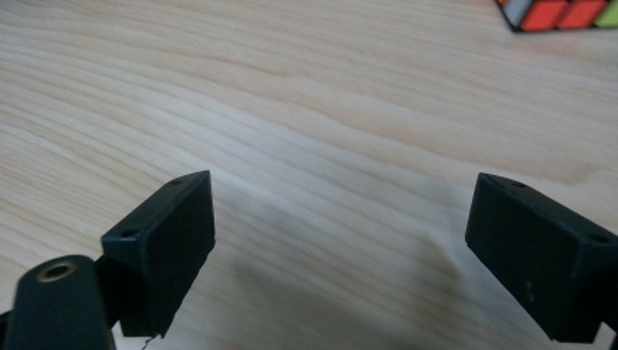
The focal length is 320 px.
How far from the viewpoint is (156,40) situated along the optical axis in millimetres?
170

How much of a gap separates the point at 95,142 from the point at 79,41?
0.075 m

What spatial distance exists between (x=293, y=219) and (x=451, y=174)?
0.064 m

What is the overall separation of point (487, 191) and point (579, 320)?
0.108 ft

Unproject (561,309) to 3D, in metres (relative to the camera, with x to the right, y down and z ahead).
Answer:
(0.052, 0.028, 0.064)

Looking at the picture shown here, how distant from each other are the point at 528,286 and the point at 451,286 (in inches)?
1.30

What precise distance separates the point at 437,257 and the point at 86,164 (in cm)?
14.3

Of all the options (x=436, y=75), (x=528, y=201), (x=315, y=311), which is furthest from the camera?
(x=436, y=75)

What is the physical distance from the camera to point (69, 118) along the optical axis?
0.144 metres

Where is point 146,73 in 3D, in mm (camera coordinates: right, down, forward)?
(-81, -50, 157)

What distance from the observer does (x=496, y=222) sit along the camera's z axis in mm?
82

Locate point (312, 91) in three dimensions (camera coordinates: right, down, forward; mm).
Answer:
(2, -39, 147)

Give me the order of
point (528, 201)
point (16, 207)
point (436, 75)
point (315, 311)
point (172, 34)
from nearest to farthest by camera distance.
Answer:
point (528, 201)
point (315, 311)
point (16, 207)
point (436, 75)
point (172, 34)

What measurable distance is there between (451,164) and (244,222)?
0.275 feet

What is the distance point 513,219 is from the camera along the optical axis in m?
0.076

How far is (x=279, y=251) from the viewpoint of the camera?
111 mm

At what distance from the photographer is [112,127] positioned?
0.141 m

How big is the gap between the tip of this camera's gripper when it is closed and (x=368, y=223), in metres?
0.017

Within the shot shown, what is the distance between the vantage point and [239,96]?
0.483 feet

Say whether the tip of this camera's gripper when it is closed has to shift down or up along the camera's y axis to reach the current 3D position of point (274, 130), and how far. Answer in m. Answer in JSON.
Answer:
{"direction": "up", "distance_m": 0.026}

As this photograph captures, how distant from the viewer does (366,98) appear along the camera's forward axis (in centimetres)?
14.4

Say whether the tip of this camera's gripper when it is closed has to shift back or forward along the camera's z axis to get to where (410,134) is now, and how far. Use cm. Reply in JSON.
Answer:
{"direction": "forward", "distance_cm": 2.1}

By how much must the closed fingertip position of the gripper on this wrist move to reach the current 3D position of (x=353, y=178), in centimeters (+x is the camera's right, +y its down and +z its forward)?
(0.9, -0.5, 1.2)

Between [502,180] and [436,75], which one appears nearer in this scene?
[502,180]

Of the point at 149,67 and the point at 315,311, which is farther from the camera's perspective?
the point at 149,67

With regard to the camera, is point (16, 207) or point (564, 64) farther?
point (564, 64)

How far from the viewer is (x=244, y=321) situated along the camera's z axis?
3.95 inches
